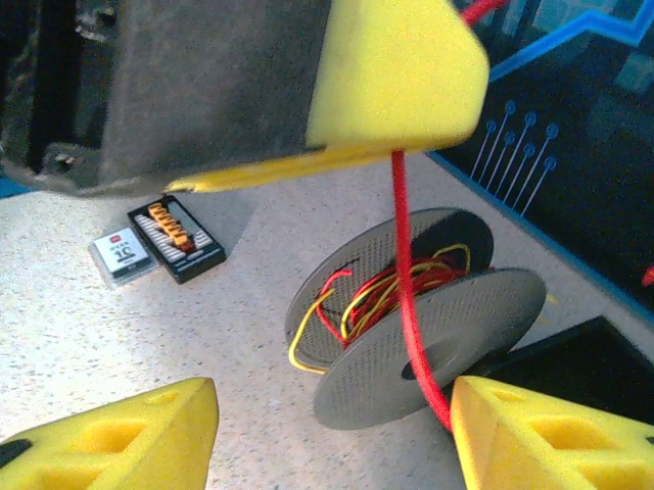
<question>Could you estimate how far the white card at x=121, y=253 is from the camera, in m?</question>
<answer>The camera is 0.491 meters from the white card at x=121, y=253.</answer>
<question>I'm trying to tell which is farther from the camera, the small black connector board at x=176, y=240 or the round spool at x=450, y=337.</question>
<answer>I'd go with the small black connector board.</answer>
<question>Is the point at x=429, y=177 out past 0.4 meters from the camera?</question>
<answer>Yes.</answer>
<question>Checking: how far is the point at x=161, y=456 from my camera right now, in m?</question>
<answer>0.066 meters.</answer>
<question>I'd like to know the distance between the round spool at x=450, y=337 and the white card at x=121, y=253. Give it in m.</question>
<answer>Just about 0.403 meters.</answer>
